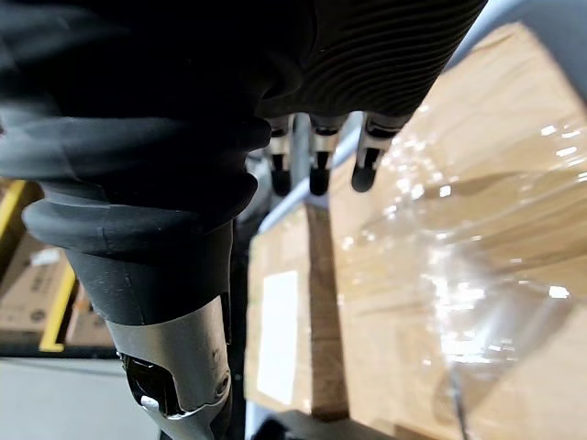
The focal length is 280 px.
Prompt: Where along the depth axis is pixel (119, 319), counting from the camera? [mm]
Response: 62 millimetres

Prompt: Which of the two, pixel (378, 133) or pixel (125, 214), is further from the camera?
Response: pixel (378, 133)

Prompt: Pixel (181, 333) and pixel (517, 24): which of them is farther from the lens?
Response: pixel (517, 24)

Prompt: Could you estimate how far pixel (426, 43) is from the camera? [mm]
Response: 63 millimetres

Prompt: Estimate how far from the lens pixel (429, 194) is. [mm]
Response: 175 millimetres

